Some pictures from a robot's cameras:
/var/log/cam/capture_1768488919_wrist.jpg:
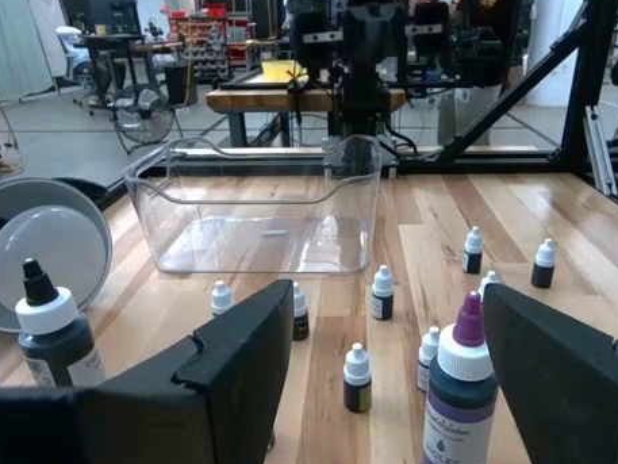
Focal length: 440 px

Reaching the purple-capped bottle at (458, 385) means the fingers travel 1.3 inches right, 2.7 inches down and 2.0 inches forward.
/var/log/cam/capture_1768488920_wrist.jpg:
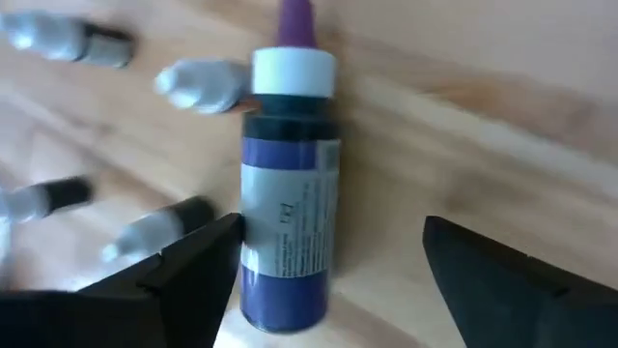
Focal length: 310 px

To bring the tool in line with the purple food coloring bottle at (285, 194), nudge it left.
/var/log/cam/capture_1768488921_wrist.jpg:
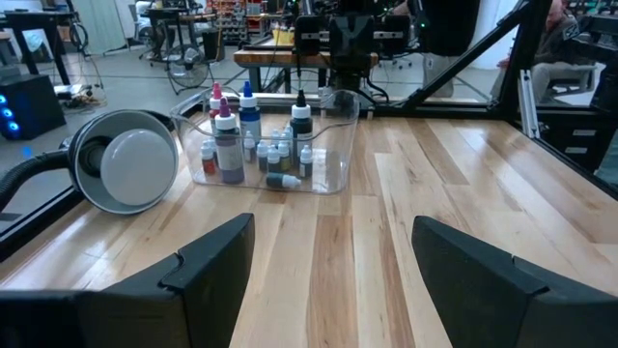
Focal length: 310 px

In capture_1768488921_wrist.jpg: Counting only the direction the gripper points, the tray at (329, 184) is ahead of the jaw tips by 12.1 inches.
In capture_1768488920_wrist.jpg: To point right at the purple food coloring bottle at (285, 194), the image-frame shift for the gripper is up.
